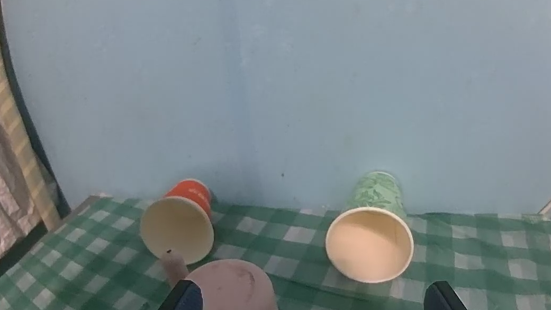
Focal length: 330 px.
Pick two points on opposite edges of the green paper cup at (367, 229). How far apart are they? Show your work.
Actual span ≈ 7.9 cm
Edge pixels: (325, 240), (404, 220)
Span in the image = √((404 - 325)² + (240 - 220)²) = 81 px
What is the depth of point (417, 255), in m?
0.36
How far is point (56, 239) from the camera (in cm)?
41.7
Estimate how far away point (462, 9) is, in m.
0.29
